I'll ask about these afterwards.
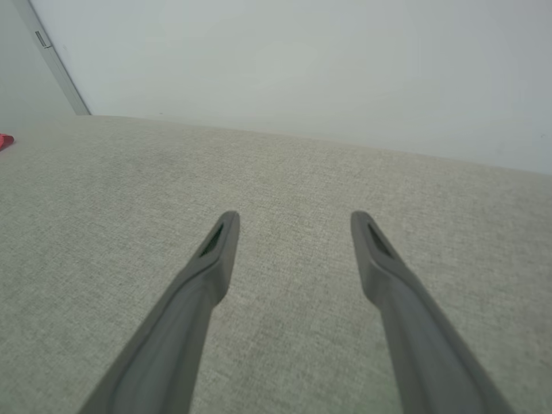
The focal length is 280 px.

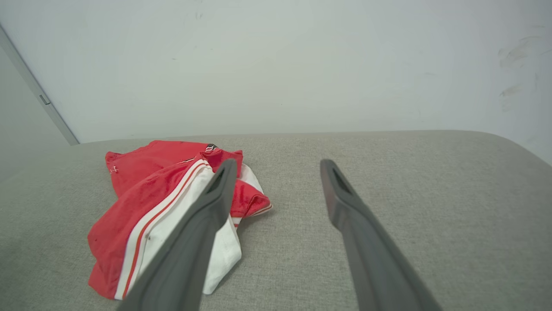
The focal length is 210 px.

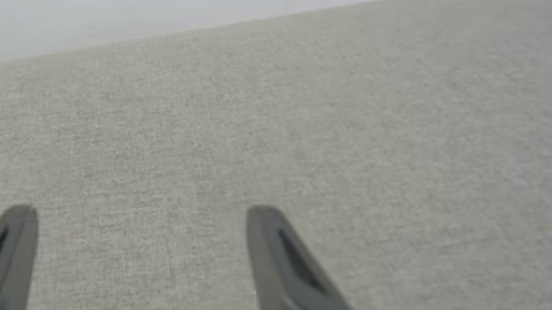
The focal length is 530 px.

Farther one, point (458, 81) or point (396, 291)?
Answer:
Point (458, 81).
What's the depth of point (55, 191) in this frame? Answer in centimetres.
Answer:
23.2 centimeters or so.
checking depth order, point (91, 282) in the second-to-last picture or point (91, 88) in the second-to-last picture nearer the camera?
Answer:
That would be point (91, 282) in the second-to-last picture.
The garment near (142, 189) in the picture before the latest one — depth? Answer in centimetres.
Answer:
About 23.6 centimeters from the camera.
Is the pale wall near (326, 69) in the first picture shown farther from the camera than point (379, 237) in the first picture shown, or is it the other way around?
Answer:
Probably the pale wall near (326, 69) in the first picture shown.
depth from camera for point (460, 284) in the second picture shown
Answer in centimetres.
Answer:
Looks like 17.8 centimeters.
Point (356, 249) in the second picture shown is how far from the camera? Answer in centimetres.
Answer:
6.9 centimeters, roughly.
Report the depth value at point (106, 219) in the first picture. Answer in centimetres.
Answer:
The depth is 21.9 centimeters.
